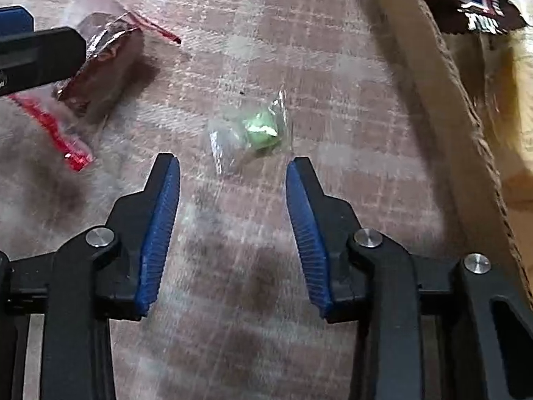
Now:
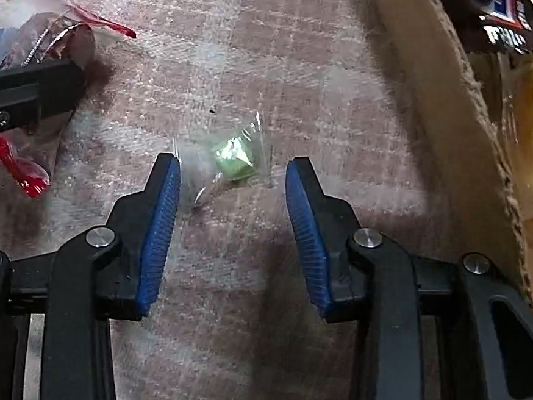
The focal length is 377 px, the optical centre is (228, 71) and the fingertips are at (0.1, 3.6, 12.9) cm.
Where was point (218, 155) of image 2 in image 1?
[247, 128]
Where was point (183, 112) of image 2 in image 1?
[217, 94]
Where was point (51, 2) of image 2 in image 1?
[106, 4]
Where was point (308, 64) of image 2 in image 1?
[322, 53]
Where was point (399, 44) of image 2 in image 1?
[397, 34]
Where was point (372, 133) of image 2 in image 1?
[377, 109]
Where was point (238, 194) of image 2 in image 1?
[264, 162]
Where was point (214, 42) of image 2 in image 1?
[242, 36]
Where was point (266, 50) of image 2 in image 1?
[286, 41]
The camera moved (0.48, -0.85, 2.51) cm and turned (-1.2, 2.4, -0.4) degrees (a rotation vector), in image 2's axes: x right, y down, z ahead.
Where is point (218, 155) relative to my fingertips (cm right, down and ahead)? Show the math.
In image 1: (247, 128)
Lens distortion: small
With the camera's turn undone = (247, 128) rotated by (1.2, -2.4, 0.4) degrees = (231, 120)
Parallax in y = 120 - 155 = -35 px
Pixels from centre = 120 - 71 = 49 px
Depth = (focal length * move down - pixels from centre * move ahead) / parallax = (377 * (-0.85) - 49 * 2.51) / (-35) = (-320.45 - 122.99) / (-35) = -443.44 / (-35) = 12.7 cm
Right of the camera = (x - centre x) * depth / focal length = (218 - 228) * 12.7 / 377 = -0.3 cm
Down from the camera = (y - centre y) * depth / focal length = (155 - 71) * 12.7 / 377 = 2.8 cm
From the fingertips = (right, down, depth) - fingertips = (-0.3, 2.8, 12.7) - (0.1, 3.6, 12.9) = (-0.4, -0.8, -0.2) cm
Between the fingers? yes
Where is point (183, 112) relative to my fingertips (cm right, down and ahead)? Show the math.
In image 1: (217, 94)
Lens distortion: small
With the camera's turn undone = (217, 94) rotated by (1.2, -2.4, 0.4) degrees = (201, 86)
Parallax in y = 86 - 112 = -26 px
Pixels from centre = 86 - 71 = 15 px
Depth = (focal length * move down - pixels from centre * move ahead) / parallax = (377 * (-0.85) - 15 * 2.51) / (-26) = (-320.45 - 37.65) / (-26) = -358.1 / (-26) = 13.8 cm
Right of the camera = (x - centre x) * depth / focal length = (183 - 228) * 13.8 / 377 = -1.6 cm
Down from the camera = (y - centre y) * depth / focal length = (112 - 71) * 13.8 / 377 = 1.5 cm
From the fingertips = (right, down, depth) - fingertips = (-1.6, 1.5, 13.8) - (0.1, 3.6, 12.9) = (-1.7, -2.1, 0.9) cm
Between the fingers? no
